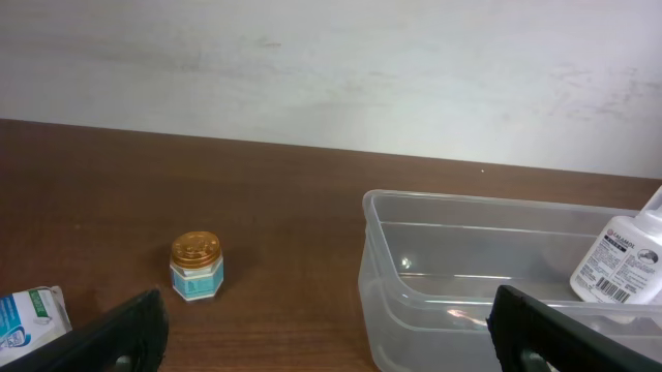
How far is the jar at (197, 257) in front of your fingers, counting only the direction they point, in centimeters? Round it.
15
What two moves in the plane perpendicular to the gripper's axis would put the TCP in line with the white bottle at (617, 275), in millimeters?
286 right / 154 down
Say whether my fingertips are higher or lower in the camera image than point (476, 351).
higher
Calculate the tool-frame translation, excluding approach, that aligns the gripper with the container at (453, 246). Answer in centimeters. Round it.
13 right / 14 down
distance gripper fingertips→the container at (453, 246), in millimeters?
286
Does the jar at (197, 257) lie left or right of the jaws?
left
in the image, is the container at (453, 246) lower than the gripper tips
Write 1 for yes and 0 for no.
0
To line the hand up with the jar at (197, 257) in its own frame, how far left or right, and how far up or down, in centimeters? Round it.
11 left / 10 down
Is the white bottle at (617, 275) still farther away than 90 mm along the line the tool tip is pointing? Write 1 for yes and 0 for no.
1
